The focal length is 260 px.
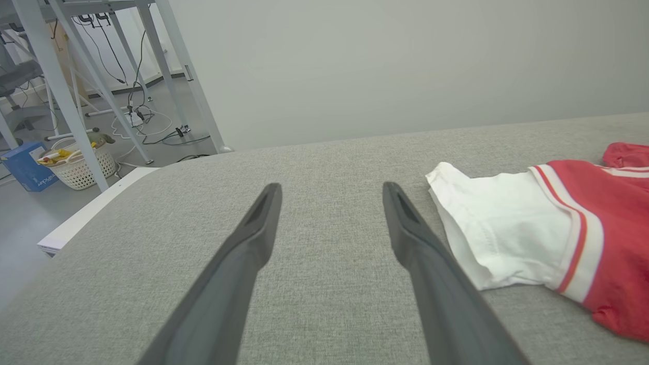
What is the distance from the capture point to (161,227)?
0.268 m

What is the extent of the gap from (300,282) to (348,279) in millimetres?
36

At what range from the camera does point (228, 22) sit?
0.490 m

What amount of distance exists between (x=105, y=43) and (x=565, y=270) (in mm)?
3058

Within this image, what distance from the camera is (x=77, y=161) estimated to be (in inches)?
39.79

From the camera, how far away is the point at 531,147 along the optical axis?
0.963 feet

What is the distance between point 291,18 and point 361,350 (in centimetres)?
54.0

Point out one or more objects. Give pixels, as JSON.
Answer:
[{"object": "white basket", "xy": [85, 169]}, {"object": "floor", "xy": [21, 228]}, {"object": "blue box", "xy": [26, 163]}]

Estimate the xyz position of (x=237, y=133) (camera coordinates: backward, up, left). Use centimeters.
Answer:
(-65.2, 12.8, 22.8)

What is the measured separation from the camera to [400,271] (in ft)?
0.614

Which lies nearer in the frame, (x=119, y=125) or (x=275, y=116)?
(x=275, y=116)

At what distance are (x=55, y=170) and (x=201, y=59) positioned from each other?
1026 millimetres

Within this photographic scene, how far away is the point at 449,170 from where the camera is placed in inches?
9.26

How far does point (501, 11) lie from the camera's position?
0.446 meters

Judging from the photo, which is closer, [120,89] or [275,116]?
[275,116]

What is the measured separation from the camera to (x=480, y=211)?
19.2cm

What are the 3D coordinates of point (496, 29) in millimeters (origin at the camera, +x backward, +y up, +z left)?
(-465, 295, -330)

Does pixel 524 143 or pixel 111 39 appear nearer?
pixel 524 143
